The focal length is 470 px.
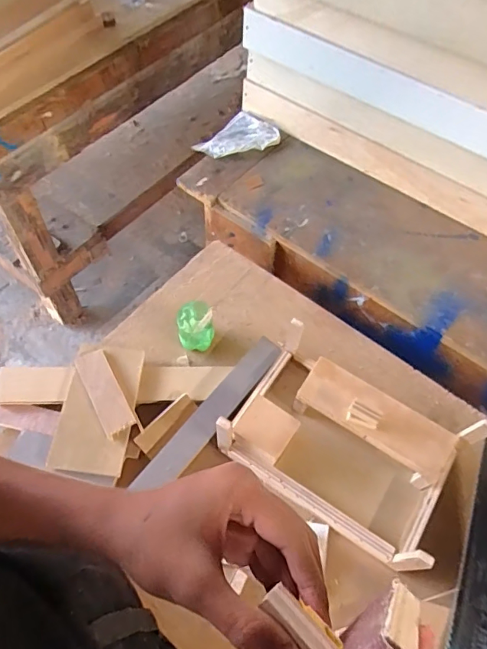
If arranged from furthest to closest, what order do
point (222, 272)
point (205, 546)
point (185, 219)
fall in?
point (185, 219) > point (222, 272) > point (205, 546)

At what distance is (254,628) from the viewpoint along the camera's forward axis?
0.710 feet

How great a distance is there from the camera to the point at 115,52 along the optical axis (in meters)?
1.197

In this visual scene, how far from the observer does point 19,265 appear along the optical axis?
55.82 inches

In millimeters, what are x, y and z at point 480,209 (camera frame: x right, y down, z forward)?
(423, -204, 866)

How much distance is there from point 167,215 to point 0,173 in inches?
31.25

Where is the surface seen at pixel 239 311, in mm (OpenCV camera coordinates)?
(-8, -21, 805)

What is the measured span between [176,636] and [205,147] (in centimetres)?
86.9

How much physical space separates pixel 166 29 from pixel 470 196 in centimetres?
94.0

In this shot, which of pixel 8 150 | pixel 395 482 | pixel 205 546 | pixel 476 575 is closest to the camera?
pixel 205 546

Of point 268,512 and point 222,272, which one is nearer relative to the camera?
point 268,512

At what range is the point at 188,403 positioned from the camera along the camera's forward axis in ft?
2.266

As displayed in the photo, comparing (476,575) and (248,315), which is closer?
(476,575)

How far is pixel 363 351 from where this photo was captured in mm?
769

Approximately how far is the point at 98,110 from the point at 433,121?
0.843 m

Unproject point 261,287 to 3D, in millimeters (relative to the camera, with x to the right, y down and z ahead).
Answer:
(31, -64, 833)

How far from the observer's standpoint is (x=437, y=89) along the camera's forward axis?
78.1 centimetres

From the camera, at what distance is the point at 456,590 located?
579 mm

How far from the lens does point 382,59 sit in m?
0.802

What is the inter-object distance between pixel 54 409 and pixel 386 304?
568mm

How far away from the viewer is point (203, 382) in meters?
0.721

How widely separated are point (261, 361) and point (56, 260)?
37.43 inches
